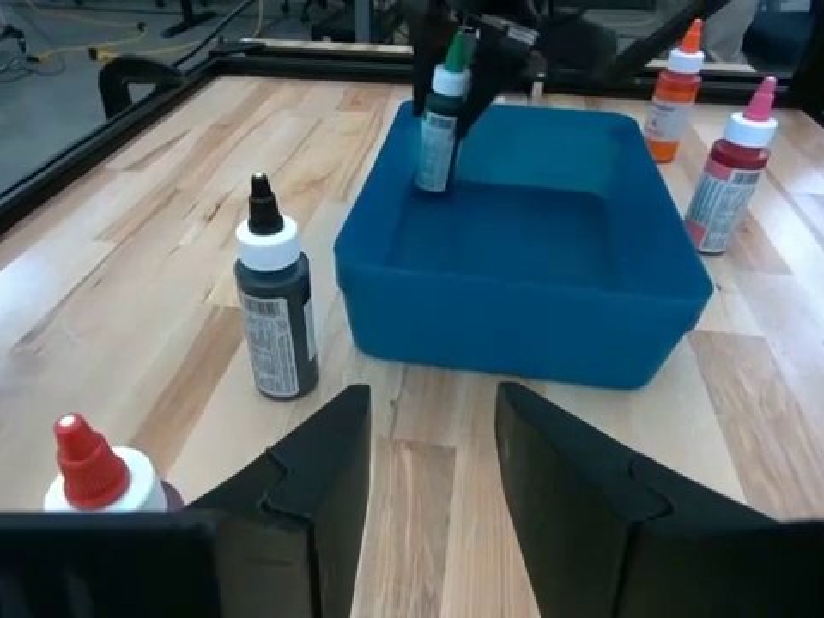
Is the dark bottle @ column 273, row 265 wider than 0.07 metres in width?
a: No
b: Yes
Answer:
a
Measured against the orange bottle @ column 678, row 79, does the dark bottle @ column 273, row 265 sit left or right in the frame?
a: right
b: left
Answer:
b
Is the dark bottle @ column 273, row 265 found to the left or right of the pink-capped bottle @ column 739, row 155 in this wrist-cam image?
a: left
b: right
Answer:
a
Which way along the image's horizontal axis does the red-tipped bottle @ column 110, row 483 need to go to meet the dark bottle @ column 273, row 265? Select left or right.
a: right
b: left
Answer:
a
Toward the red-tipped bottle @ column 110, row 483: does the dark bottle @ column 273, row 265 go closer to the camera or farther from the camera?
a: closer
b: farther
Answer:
a
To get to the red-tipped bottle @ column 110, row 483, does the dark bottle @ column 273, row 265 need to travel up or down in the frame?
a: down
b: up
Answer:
a
